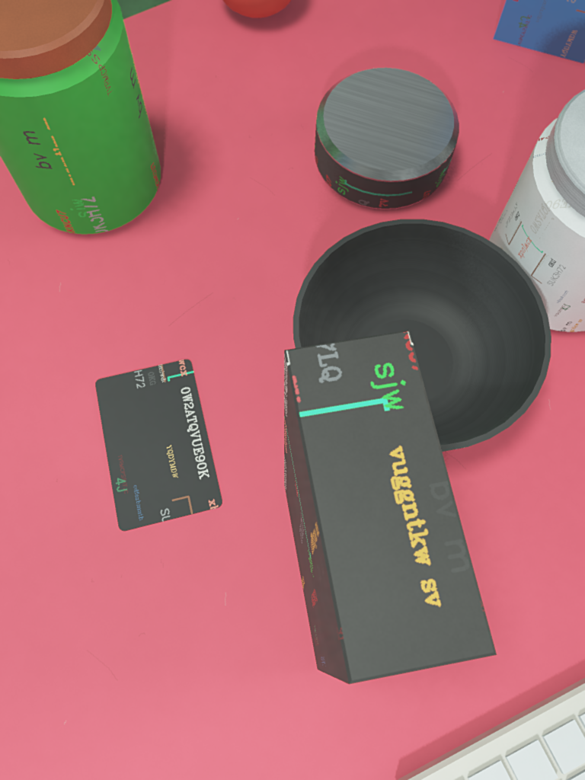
> What's nearer the camera in this picture, the spot at pixel (310, 555) or the card at (157, 445)?
The spot at pixel (310, 555)
> Quick one: depth of the can at (385, 138)? Roughly is fine.
39 cm
> need distance the card at (157, 445) to the bowl at (445, 314)
Roughly is fine.
18 cm
> What distance is the bowl at (445, 314) from the camera at? Roughly is fine.
38 cm
> Let me check the distance from the box at (375, 514) to the can at (385, 138). Roughly is fine.
28 cm
> what depth is the box at (375, 514) at
Roughly is fine.
18 cm
> From the camera's viewpoint, is the spot at pixel (457, 90) closer in than the spot at pixel (505, 740)?
No
